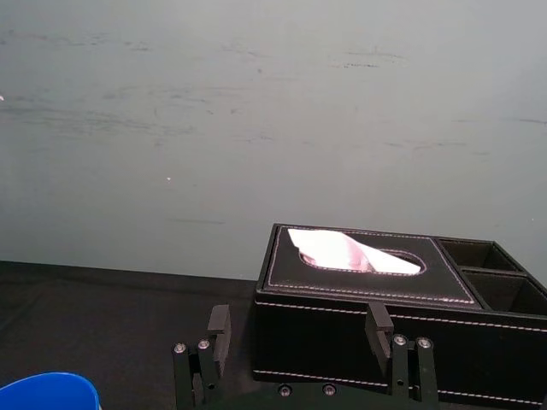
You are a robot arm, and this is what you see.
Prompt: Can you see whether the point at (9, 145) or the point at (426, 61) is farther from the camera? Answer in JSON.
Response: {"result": "point at (9, 145)"}

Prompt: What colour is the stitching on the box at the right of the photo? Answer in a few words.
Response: White

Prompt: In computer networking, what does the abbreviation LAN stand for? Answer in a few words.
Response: Local area network

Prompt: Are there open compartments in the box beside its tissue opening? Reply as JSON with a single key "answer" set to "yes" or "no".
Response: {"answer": "yes"}

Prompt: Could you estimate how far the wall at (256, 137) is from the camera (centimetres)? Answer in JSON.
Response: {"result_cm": 61.8}

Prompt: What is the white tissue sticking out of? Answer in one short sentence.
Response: The tissue is sticking out of the opening in the top of the dark box.

